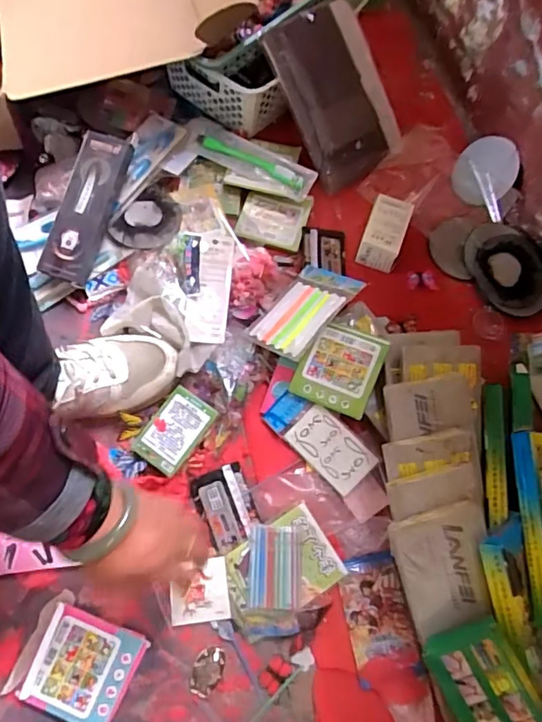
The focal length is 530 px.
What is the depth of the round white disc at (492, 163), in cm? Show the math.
Opposite edges: (482, 137), (482, 206)
Real span ≈ 9.7 cm
Span in the image = 206 − 137 = 69 px
Distance = focal length × real span ÷ span in the image = 530 × 9.7 ÷ 69 = 74.5 cm
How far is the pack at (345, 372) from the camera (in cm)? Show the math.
Opposite edges: (354, 329), (323, 406)
Real span ≈ 9.5 cm
Span in the image = √((354 − 323)² + (406 − 329)²) = 83 px
Distance = focal length × real span ÷ span in the image = 530 × 9.5 ÷ 83 = 60.7 cm
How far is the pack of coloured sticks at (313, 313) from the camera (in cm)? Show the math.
Opposite edges: (336, 273), (267, 349)
Real span ≈ 12.4 cm
Span in the image = √((336 − 267)² + (349 − 273)²) = 103 px
Distance = focal length × real span ÷ span in the image = 530 × 12.4 ÷ 103 = 63.8 cm
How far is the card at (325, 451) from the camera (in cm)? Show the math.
Opposite edges: (301, 417), (363, 479)
Real span ≈ 10.0 cm
Span in the image = √((363 − 301)² + (479 − 417)²) = 88 px
Distance = focal length × real span ÷ span in the image = 530 × 10.0 ÷ 88 = 60.2 cm
